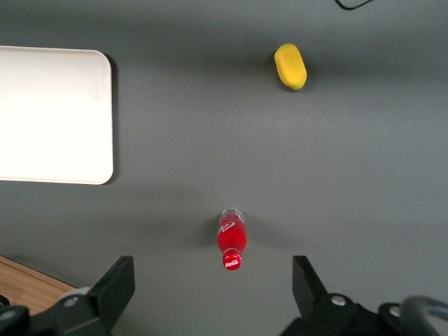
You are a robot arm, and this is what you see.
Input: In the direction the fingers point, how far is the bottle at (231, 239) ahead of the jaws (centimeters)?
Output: 27.9 cm forward.
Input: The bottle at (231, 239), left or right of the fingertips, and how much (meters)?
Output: Around 0.015 m to the right.
